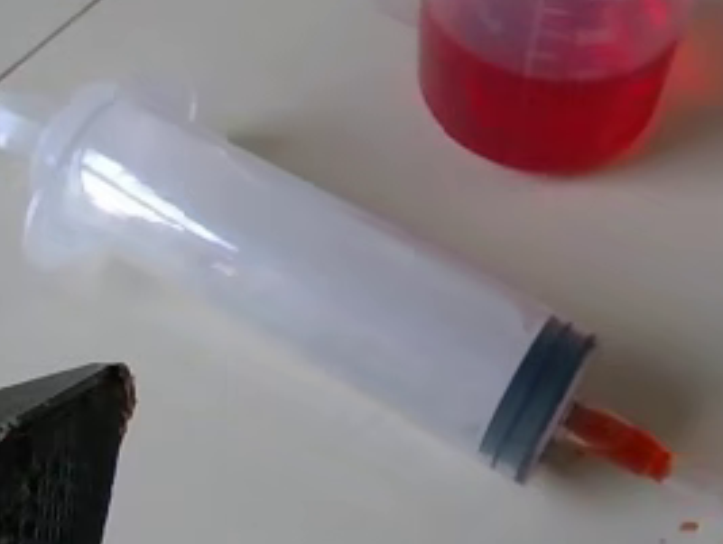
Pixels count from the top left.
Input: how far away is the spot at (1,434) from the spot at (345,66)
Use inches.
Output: 9.9 inches
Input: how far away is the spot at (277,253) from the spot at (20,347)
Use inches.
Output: 3.0 inches
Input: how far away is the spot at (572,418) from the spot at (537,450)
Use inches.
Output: 0.5 inches
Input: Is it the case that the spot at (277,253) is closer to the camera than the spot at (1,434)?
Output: no
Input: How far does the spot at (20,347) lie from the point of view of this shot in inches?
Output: 10.7 inches
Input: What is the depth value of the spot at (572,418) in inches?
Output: 9.2 inches
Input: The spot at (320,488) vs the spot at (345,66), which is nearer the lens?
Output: the spot at (320,488)
